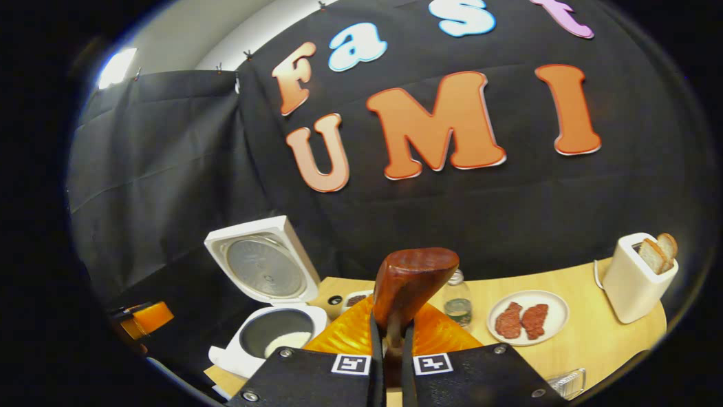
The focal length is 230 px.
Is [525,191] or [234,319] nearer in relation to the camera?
[525,191]

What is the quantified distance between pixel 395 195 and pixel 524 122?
474mm

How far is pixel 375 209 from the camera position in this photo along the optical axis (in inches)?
30.59

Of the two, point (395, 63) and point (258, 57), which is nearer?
point (395, 63)

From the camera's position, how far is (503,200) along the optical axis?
53.8cm

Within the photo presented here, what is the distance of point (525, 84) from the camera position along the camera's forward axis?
1.269ft

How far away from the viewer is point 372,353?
0.244ft

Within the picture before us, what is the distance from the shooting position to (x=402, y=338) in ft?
0.31

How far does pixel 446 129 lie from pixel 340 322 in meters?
0.59

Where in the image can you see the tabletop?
(587, 343)

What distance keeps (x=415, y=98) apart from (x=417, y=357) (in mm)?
653

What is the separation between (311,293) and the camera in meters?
0.43

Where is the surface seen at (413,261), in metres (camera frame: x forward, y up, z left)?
(0.079, -0.025, -0.019)

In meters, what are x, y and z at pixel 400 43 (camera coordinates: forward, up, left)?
(0.510, 0.568, -0.102)

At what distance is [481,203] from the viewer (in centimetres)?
57.3

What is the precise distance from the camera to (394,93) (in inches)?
22.66

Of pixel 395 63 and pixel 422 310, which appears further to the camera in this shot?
pixel 395 63

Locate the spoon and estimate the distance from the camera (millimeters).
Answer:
[406, 283], 76 millimeters

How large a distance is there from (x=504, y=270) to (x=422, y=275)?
72.8 cm
